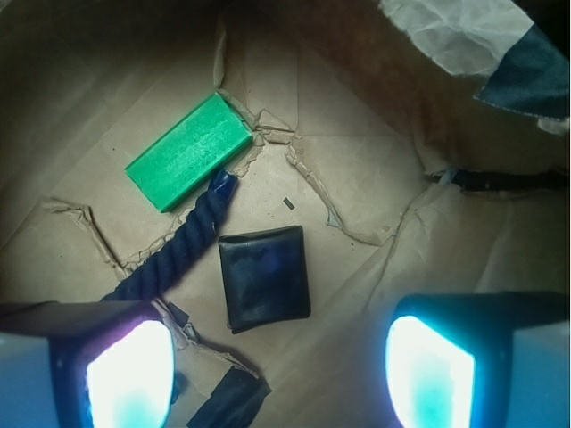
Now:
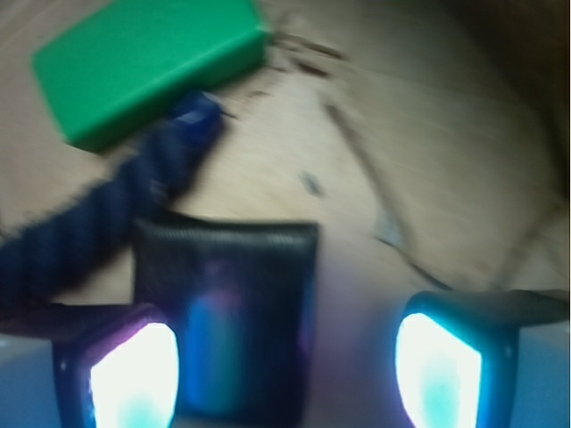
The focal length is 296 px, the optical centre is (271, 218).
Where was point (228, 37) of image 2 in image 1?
[232, 141]
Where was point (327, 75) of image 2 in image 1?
[286, 144]
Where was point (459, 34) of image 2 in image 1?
[356, 99]
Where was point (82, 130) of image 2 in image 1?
[168, 205]
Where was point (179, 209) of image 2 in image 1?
[224, 232]
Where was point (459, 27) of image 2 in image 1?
[355, 95]
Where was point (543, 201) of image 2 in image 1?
[415, 187]
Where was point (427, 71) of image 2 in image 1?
[340, 128]
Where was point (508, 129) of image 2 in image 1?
[390, 151]
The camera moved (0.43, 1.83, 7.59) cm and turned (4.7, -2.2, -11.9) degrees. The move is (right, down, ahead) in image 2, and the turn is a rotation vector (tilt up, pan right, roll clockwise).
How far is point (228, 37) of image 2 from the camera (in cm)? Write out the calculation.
Same point in image 1: (232, 141)
Lens distortion: too large to triangulate
Depth ≈ 7.4 cm
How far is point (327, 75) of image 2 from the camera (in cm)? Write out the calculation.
Same point in image 1: (286, 144)
Lens distortion: small
Without the rotation = (286, 144) rotated by (-4.7, 2.2, 11.9) degrees = (309, 175)
Disparity in y = 175 - 75 = 100 px
Pixels from centre = 175 - 218 = -43 px
Depth = (focal length × move down - pixels from centre × move ahead) / disparity = (296 × 1.83 - (-43) × 7.59) / 100 = (541.68 - (-326.37)) / 100 = 868.05 / 100 = 8.7 cm
